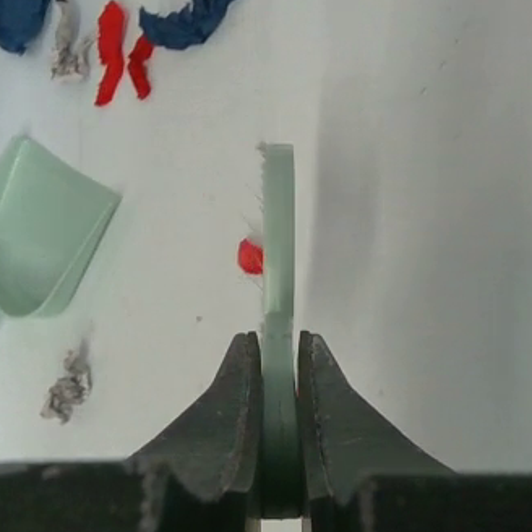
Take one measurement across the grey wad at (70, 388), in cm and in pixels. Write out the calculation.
Actual size ~ 5.7 cm
Edge pixels: (56, 417), (88, 353)
Size in the image = sqrt((88 - 56)**2 + (417 - 353)**2) = 72 px
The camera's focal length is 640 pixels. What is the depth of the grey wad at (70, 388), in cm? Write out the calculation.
Distance from the camera = focal length * actual size / size in the image = 640 * 5.7 / 72 = 50.7 cm
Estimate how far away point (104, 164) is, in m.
0.510
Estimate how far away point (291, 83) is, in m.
0.433
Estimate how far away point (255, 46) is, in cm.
45.1
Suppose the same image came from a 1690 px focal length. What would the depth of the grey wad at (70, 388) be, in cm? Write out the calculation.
Distance from the camera = focal length * actual size / size in the image = 1690 * 5.7 / 72 = 133.8 cm
